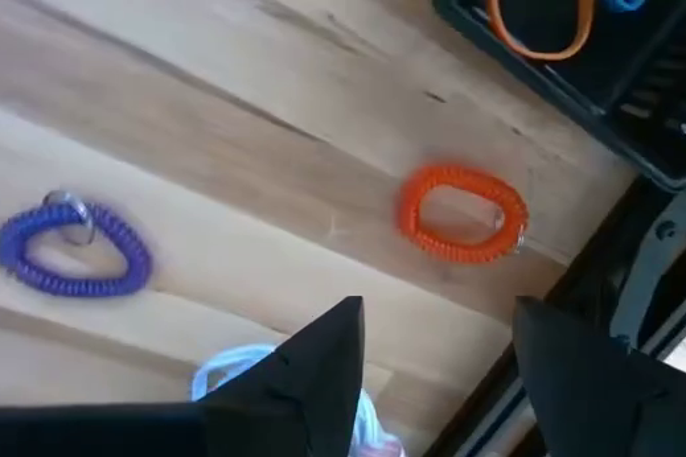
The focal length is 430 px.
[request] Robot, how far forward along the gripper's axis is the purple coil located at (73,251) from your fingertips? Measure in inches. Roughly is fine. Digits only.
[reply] 3
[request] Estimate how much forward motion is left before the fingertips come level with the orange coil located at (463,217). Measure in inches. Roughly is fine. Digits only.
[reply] 4
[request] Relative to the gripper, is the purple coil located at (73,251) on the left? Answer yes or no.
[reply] yes
